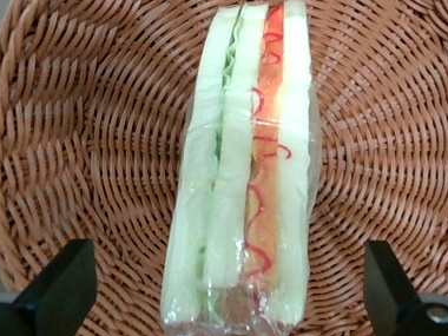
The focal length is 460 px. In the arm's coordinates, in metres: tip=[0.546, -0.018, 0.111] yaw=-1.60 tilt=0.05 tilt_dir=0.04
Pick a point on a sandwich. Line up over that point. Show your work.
Sandwich: pixel (244, 179)
Spot straight below the gripper: (233, 246)
Error right in the picture ~ 0.003 m
Error up in the picture ~ 0.022 m
Picture right, in the arm's axes = (cos(yaw), sin(yaw)) = (cos(-1.60), sin(-1.60)) = (-0.029, -1.000)
Picture up, in the arm's axes = (-sin(yaw), cos(yaw)) = (1.000, -0.029)
Move = error right * picture right + error up * picture up = 0.003 * (-0.029, -1.000) + 0.022 * (1.000, -0.029) = (0.022, -0.004) m
Target = tip + move = (0.546, -0.018) + (0.022, -0.004) = (0.568, -0.022) m
Length of the move = sqrt(0.022**2 + (-0.004)**2) = 0.022 m
Lined up before moving (within 0.02 m)? 0.022 >= 0.02, so no
